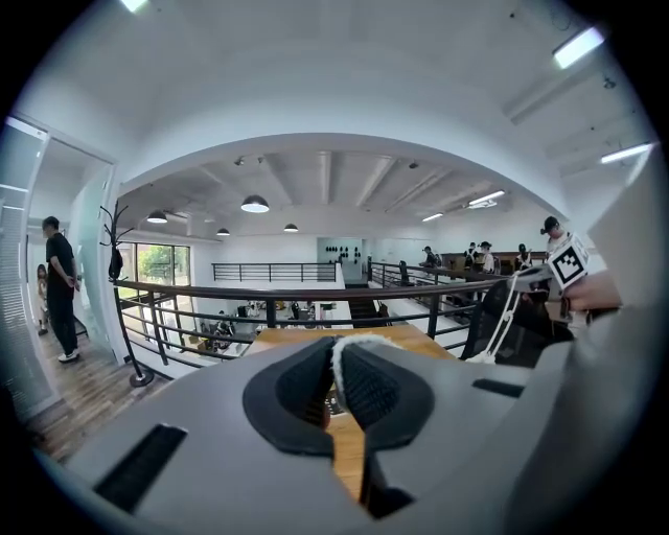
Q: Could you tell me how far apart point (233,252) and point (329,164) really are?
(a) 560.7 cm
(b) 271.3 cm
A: (a) 560.7 cm
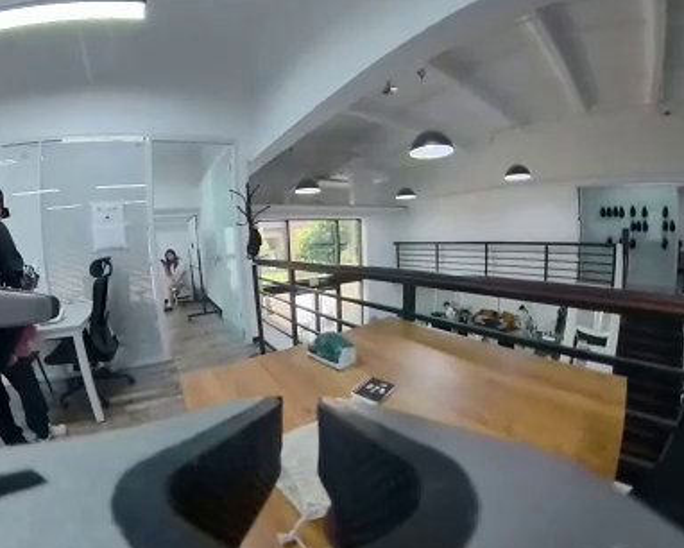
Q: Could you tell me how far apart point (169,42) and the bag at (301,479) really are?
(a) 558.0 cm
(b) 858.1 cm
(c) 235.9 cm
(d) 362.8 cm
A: (d) 362.8 cm
